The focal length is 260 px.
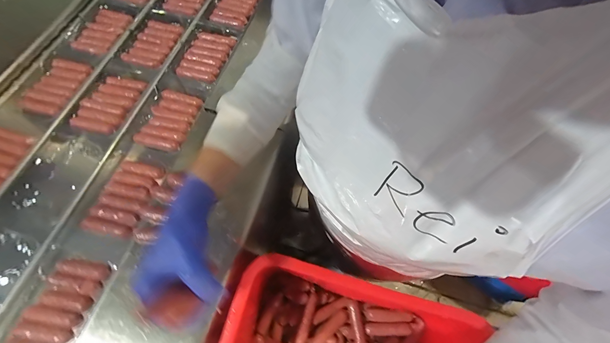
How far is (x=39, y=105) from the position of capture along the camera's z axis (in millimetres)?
525

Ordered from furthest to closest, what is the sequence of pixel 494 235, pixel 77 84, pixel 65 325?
pixel 77 84, pixel 65 325, pixel 494 235

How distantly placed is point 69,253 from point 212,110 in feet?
1.156

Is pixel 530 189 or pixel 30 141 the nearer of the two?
pixel 530 189

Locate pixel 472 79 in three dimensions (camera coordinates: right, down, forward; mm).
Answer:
(84, -46, 129)

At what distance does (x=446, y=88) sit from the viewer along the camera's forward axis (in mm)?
138

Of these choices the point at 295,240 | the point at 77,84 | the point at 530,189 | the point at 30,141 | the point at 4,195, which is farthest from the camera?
the point at 295,240

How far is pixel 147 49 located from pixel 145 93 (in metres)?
0.139

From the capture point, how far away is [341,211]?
0.252m

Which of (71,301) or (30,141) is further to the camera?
(30,141)

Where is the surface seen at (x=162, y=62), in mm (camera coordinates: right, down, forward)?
(-324, -248, 585)

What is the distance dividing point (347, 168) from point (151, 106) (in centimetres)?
49.4

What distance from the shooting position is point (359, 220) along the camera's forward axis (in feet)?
0.771

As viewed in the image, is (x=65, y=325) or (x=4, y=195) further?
(x=4, y=195)

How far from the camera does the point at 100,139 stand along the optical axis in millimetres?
512

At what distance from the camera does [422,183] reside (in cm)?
17.1

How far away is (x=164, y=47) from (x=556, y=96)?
705mm

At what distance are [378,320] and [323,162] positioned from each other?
406 mm

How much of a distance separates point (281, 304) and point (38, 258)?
41.8 cm

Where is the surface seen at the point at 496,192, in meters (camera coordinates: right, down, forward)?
(0.111, 0.012, 0.150)

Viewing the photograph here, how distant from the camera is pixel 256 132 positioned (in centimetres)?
37.9

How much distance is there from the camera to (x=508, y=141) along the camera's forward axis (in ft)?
0.443

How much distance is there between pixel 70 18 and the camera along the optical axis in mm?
619
